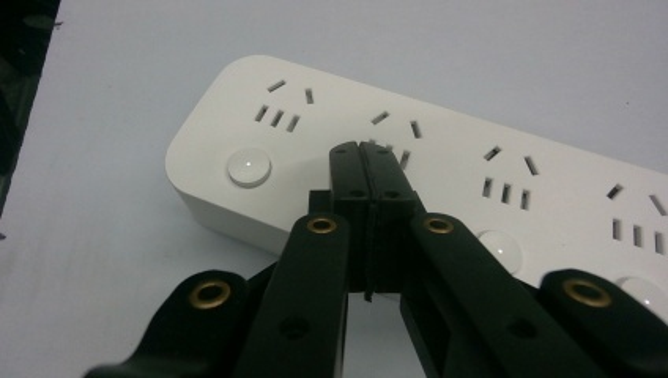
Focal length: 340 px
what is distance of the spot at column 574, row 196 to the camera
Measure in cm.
The depth is 11.9 centimeters.
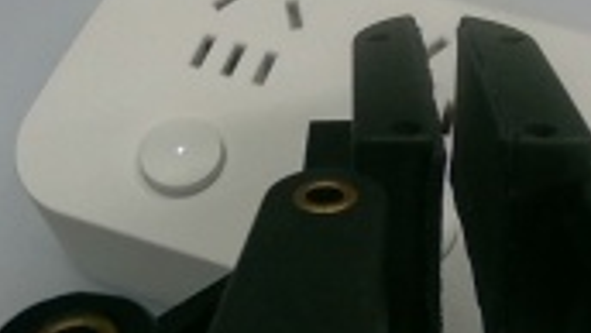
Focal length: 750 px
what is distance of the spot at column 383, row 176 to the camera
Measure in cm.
The depth is 8.3 centimeters.
